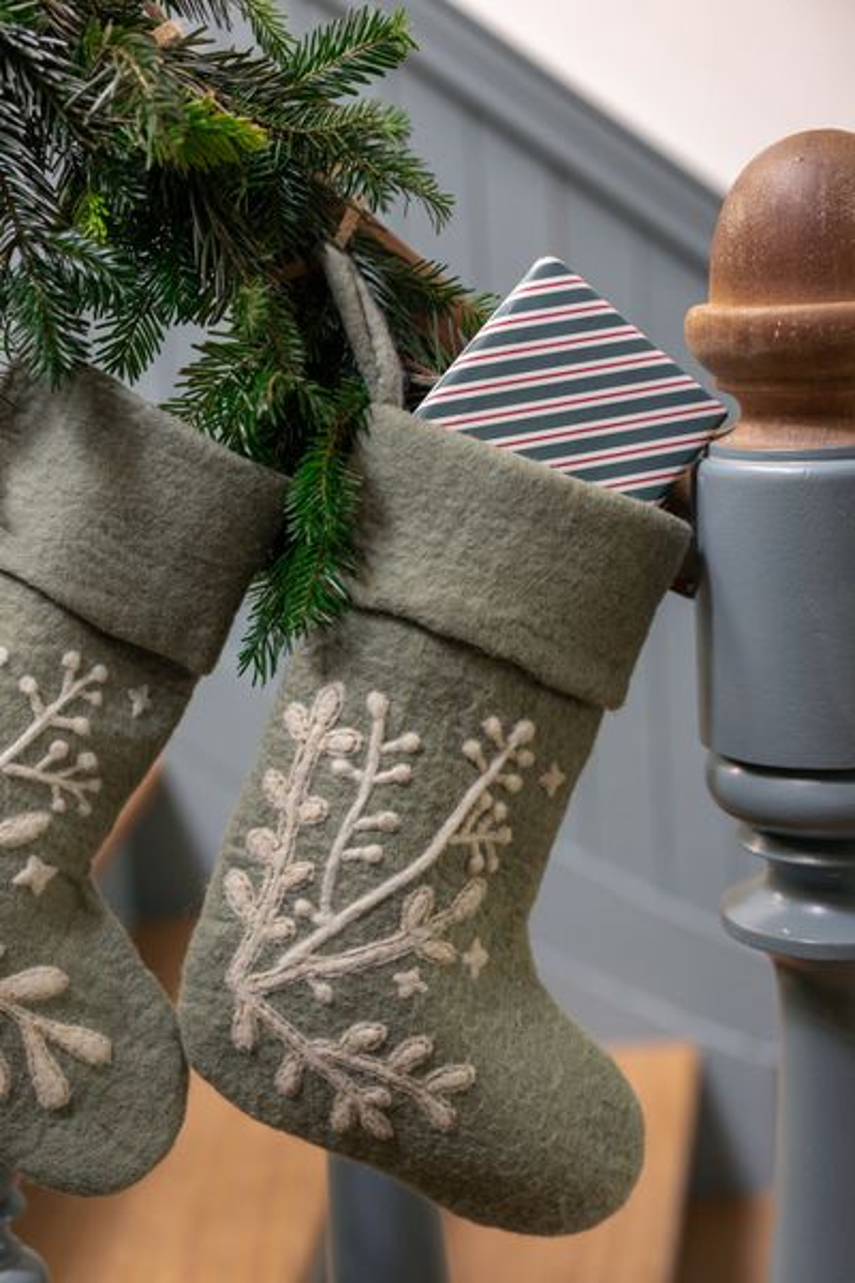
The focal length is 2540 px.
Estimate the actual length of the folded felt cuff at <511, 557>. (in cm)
approximately 17 cm

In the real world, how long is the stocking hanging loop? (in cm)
approximately 9 cm

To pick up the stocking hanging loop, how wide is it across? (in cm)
approximately 2 cm

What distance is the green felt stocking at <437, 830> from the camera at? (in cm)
approximately 131 cm

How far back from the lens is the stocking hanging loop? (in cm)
approximately 134 cm

